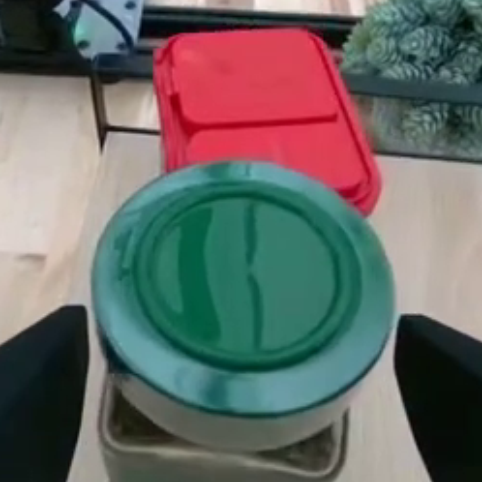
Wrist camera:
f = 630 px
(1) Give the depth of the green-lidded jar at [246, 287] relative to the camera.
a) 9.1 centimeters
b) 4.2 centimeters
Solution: a
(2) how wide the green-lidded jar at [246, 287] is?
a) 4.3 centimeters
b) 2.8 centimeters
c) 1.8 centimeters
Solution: a
